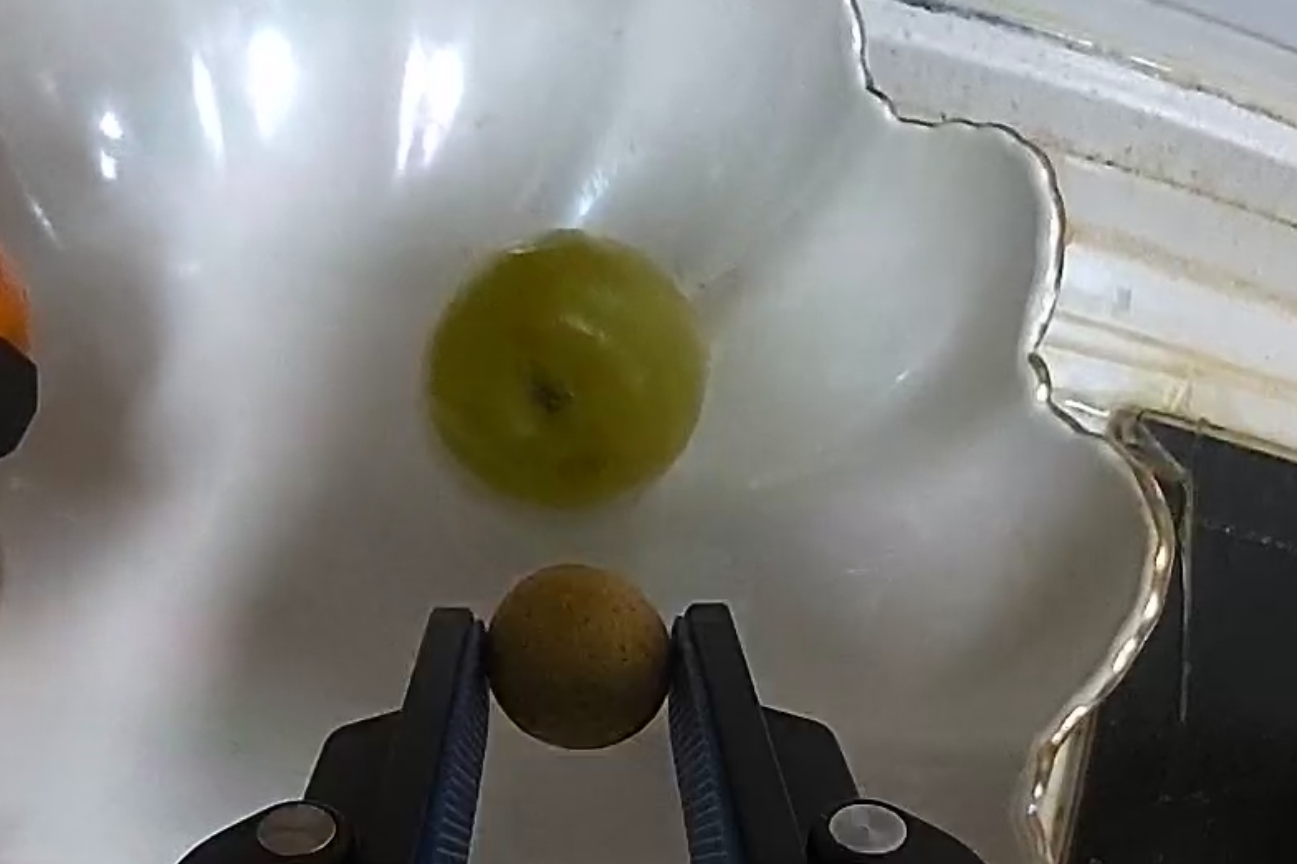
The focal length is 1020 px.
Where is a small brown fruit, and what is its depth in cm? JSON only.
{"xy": [576, 638], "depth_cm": 11.3}
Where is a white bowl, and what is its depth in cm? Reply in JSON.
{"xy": [245, 144], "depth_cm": 22.4}
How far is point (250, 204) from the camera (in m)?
0.22
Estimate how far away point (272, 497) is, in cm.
19.5
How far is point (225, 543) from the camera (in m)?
0.19
